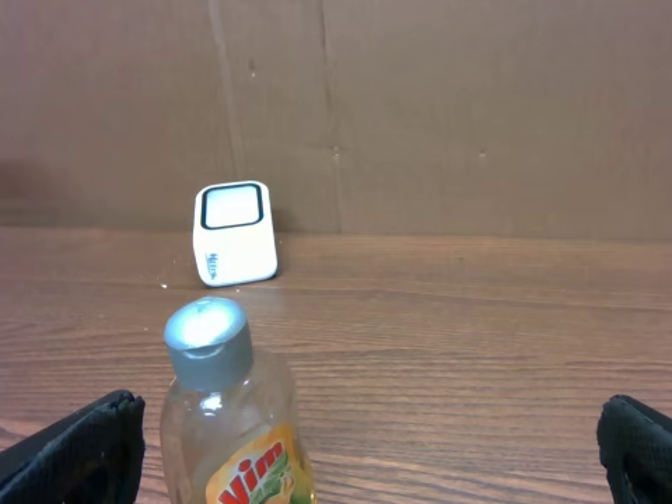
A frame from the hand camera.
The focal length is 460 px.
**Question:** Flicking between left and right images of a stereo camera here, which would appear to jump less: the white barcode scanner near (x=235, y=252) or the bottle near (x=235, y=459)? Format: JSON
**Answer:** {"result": "the white barcode scanner"}

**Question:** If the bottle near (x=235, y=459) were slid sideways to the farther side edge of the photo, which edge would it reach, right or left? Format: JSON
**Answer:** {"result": "right"}

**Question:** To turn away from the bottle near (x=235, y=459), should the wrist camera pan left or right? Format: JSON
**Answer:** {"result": "right"}

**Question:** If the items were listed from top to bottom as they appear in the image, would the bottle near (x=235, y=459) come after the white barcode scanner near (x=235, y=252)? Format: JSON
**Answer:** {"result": "yes"}

